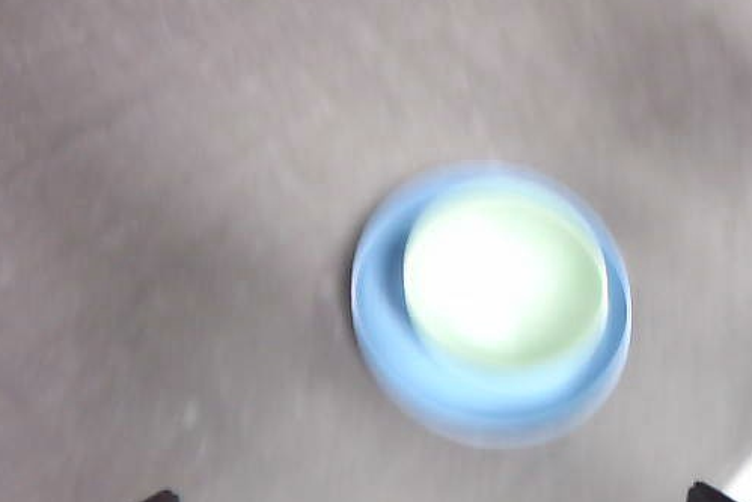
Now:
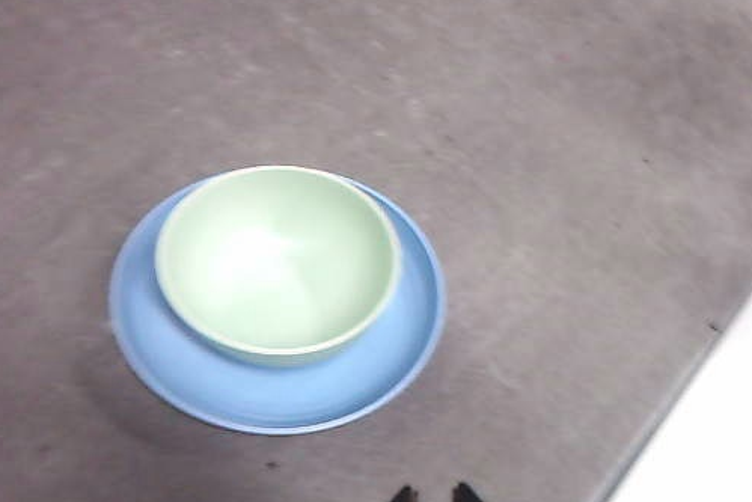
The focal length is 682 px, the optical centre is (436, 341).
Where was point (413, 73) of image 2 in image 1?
[492, 112]
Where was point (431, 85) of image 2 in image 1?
[510, 129]
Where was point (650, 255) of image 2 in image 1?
[712, 350]
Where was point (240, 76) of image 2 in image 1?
[312, 114]
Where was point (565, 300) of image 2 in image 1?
[621, 400]
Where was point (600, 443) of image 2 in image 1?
out of view
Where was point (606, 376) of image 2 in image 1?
[650, 485]
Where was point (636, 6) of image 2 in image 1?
[744, 20]
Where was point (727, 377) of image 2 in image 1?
out of view
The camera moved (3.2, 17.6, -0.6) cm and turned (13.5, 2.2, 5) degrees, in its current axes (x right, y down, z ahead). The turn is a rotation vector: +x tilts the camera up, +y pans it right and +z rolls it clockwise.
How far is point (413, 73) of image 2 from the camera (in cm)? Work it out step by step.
Match in image 1: (492, 112)
Lens distortion: small
With the camera's turn undone = (492, 112) rotated by (-13.5, -2.2, -5) degrees = (451, 278)
Shift in y = 278 - 73 = 205 px
Pixels from centre = 278 - 341 = -63 px
Depth = (focal length * move down - pixels from centre * move ahead) / shift = (682 * 17.6 - (-63) * (-0.6)) / 205 = (12003.2 - 37.8) / 205 = 11965.4 / 205 = 58.4 cm
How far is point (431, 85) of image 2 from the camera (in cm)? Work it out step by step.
Match in image 1: (510, 129)
Lens distortion: small
With the camera's turn undone = (510, 129) rotated by (-13.5, -2.2, -5) degrees = (470, 292)
Shift in y = 292 - 85 = 207 px
Pixels from centre = 292 - 341 = -49 px
Depth = (focal length * move down - pixels from centre * move ahead) / shift = (682 * 17.6 - (-49) * (-0.6)) / 207 = (12003.2 - 29.4) / 207 = 11973.8 / 207 = 57.8 cm
